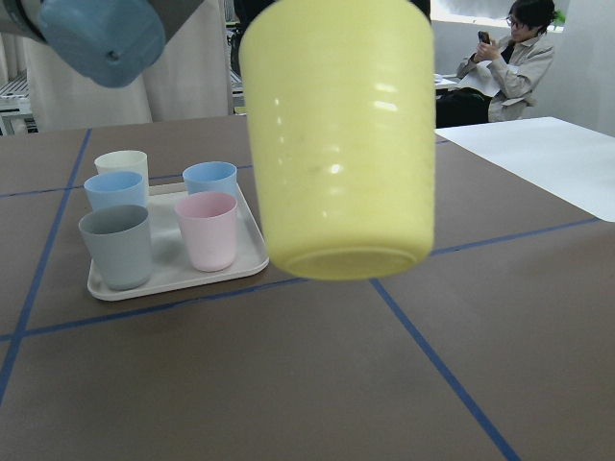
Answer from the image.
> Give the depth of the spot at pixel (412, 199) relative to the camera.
About 17.4 cm.
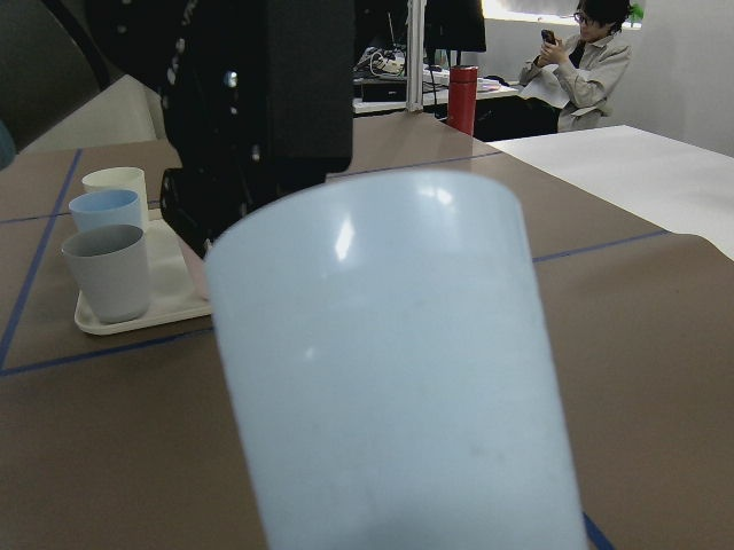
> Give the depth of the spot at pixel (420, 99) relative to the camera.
About 133.4 cm.
